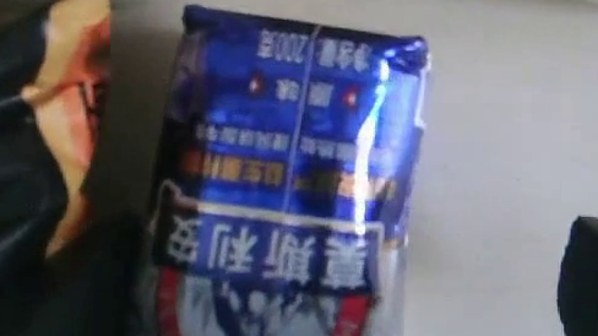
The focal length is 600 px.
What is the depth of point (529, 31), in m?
0.149
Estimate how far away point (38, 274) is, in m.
0.089
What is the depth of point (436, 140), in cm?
14.6
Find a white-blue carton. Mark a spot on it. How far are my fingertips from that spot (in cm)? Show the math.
Where the fingertips would meet: at (359, 256), depth ≈ 12.0 cm
White-blue carton: at (286, 147), depth ≈ 9.6 cm
Forward = object depth − fingertip depth = 9.6 − 12.0 = -2.4 cm
Right of the fingertips ≈ -1.2 cm
Down from the fingertips ≈ -2.4 cm
Straight-line distance = √(forward² + right² + down²) = √((-2.4)² + (-1.2)² + (-2.4)²) = 3.6 cm
